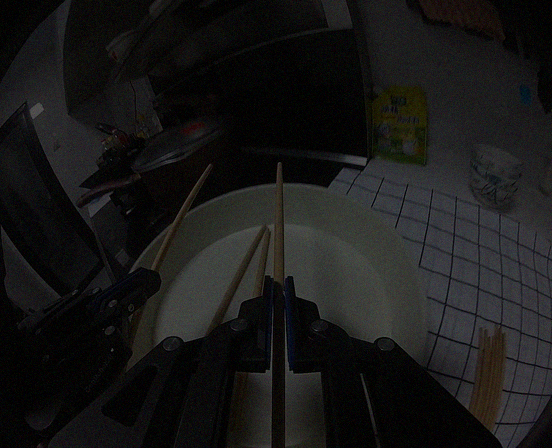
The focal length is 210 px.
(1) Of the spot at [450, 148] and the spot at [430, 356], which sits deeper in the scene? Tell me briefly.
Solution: That's the spot at [450, 148].
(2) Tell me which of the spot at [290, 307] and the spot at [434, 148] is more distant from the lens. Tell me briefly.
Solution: Looks like the spot at [434, 148].
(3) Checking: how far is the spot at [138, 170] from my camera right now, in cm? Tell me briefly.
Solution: I'd say 25.8 cm.
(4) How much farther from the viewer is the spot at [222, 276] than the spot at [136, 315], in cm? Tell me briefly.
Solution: by 13.0 cm
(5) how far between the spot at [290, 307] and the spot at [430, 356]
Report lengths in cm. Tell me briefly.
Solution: I get 17.9 cm.
